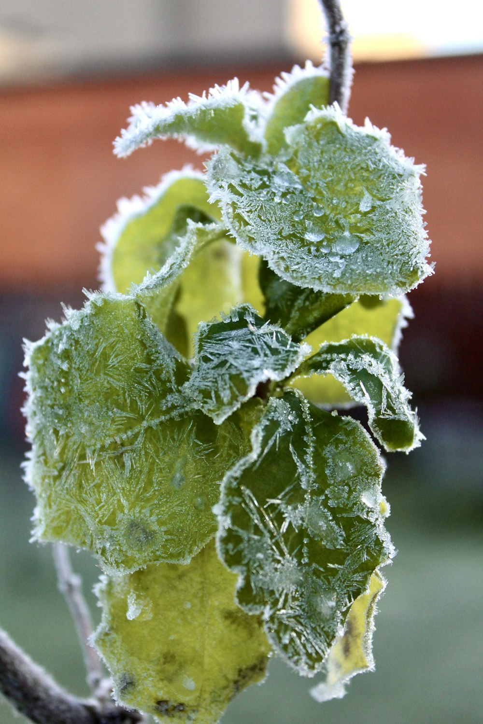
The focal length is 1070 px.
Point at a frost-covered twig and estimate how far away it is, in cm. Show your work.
Position in the image: (78, 612)
Edge pixels: (58, 543), (97, 689)
Apparent size = sqrt((97 - 58)**2 + (689 - 543)**2) = 151 px
Real size ~ 2.5 cm
Depth = focal length * real size / apparent size = 1070 * 2.5 / 151 = 17.7 cm
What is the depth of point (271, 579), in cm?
10.8
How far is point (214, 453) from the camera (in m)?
0.12
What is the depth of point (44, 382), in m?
0.12
